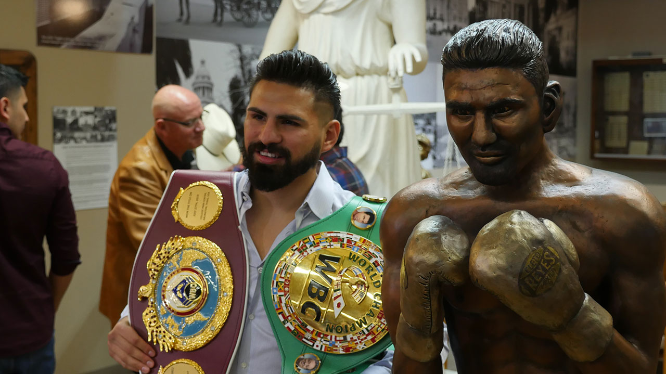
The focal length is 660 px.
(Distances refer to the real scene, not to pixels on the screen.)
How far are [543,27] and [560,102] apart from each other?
21.6 feet

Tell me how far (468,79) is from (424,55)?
2406mm

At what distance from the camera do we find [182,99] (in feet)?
13.0

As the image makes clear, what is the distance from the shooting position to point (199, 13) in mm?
5117

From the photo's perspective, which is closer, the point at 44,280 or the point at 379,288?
the point at 379,288

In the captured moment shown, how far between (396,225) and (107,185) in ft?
12.9

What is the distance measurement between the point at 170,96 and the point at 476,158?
3098 mm

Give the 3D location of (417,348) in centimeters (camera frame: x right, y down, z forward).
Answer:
(15, 28, 116)

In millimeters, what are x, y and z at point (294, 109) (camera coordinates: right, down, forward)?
(-113, -225, 1921)

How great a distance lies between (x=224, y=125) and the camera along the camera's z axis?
475 centimetres

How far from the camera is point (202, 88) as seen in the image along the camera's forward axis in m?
5.12

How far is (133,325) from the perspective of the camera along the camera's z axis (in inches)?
77.7

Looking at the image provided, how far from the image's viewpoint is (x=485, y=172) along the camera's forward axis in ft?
3.70

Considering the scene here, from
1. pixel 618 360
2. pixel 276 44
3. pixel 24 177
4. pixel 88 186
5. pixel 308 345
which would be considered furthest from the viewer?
pixel 88 186

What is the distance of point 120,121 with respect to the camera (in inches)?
190

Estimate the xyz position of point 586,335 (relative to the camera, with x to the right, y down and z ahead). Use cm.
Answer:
(40, 24, 105)

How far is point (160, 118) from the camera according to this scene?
394 centimetres

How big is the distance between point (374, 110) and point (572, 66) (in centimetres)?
498

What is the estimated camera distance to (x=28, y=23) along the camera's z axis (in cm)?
426

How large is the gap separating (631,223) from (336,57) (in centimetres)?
268

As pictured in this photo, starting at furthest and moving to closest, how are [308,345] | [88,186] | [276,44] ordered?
1. [88,186]
2. [276,44]
3. [308,345]

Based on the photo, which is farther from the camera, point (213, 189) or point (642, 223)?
point (213, 189)

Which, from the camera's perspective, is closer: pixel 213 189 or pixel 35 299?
pixel 213 189
